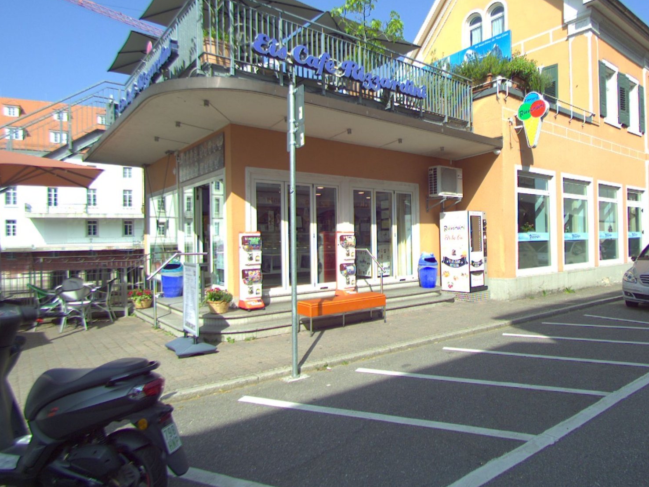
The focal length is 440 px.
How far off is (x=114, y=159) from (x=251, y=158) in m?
5.50

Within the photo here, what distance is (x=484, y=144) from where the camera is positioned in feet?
32.3

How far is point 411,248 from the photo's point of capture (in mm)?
10254

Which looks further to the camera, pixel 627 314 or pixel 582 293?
pixel 582 293

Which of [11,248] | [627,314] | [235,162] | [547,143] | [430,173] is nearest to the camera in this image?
[235,162]

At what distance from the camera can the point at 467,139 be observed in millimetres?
9263

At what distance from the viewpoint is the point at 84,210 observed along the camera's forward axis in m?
52.7

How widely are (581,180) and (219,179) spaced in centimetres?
1039

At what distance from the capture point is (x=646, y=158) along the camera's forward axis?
15189 mm

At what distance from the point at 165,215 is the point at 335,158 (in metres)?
4.98

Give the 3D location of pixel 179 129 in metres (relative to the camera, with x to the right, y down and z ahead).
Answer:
(-2.67, -2.04, 8.23)

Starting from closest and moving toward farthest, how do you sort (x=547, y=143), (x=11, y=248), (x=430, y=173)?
(x=430, y=173)
(x=547, y=143)
(x=11, y=248)

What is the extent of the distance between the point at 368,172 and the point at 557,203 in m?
5.73

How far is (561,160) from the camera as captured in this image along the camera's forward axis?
11.4 m

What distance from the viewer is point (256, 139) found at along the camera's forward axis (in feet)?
25.4

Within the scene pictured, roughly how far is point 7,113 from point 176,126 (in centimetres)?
5889

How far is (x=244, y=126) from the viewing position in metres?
7.60

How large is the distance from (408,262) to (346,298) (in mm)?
3610

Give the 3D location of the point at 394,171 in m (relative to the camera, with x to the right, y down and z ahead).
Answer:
(1.58, -1.55, 9.67)

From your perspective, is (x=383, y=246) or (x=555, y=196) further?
(x=555, y=196)

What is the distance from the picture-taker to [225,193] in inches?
303

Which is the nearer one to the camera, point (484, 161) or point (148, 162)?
point (484, 161)

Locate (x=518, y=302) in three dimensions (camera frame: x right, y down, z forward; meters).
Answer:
(4.32, 1.25, 9.44)
